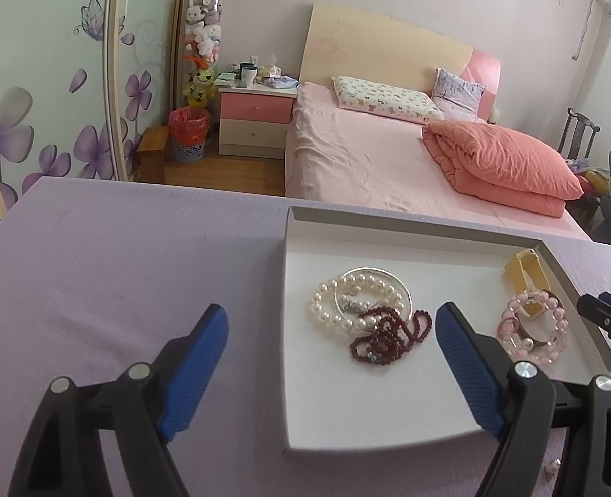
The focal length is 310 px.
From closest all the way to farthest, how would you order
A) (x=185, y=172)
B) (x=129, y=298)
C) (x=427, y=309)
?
1. (x=129, y=298)
2. (x=427, y=309)
3. (x=185, y=172)

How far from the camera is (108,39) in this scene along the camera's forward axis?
0.887 m

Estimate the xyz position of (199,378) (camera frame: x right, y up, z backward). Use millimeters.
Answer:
(-34, -41, -87)

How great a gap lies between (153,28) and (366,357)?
6.156 feet

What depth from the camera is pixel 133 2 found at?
928 millimetres

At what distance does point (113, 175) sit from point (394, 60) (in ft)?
6.083

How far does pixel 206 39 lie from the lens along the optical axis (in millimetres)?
1479

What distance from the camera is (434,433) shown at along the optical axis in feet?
0.564

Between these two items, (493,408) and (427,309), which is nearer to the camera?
(493,408)

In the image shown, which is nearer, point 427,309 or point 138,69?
point 427,309

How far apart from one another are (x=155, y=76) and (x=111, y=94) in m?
0.540

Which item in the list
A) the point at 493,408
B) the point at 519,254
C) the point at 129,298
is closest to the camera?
the point at 493,408

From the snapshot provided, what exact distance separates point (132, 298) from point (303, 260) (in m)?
0.153

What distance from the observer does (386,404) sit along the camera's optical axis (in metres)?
0.188

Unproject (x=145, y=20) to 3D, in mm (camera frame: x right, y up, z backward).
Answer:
(-872, 1146, -1112)

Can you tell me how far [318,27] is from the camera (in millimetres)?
1592

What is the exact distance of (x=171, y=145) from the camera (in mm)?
1665

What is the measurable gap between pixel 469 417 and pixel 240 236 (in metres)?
0.253

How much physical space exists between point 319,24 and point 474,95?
47.02 inches

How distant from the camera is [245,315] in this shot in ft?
0.754

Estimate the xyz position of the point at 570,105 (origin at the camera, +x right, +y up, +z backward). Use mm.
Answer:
(2562, 1366, -1928)

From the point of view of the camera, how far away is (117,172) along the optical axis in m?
1.324
